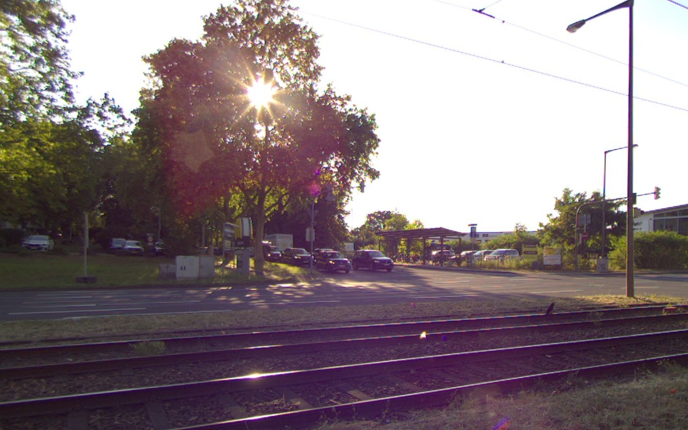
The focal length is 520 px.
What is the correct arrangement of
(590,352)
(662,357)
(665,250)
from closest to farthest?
1. (662,357)
2. (590,352)
3. (665,250)

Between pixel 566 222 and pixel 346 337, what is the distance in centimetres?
4154

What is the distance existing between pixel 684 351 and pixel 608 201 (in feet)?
133

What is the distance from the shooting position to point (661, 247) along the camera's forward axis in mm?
49038

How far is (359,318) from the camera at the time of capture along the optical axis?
11197 millimetres

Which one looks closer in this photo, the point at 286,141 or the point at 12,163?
the point at 12,163

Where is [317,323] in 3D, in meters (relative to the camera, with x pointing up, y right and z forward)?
(-2.16, -0.54, 10.66)

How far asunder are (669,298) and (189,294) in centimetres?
1616

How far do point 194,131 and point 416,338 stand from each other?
83.4 ft

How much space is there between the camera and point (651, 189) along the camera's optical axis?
1421 inches

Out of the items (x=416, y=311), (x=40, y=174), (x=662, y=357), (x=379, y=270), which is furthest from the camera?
(x=379, y=270)

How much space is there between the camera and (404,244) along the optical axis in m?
60.3

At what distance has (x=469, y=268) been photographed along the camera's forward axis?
3879 centimetres

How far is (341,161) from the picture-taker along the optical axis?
4107 cm

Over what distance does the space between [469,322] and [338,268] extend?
1124 inches

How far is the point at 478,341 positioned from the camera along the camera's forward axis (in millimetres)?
8430

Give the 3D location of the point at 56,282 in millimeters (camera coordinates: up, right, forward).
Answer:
(-2898, -12730, 23789)

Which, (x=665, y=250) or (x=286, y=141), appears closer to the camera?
(x=286, y=141)

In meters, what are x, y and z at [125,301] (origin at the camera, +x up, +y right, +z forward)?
(-2.46, -6.42, 15.67)

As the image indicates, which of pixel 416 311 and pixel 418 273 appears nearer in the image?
pixel 416 311

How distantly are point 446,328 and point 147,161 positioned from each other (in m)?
42.2

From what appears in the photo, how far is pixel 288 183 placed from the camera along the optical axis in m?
38.6

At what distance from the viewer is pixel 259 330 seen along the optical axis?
372 inches
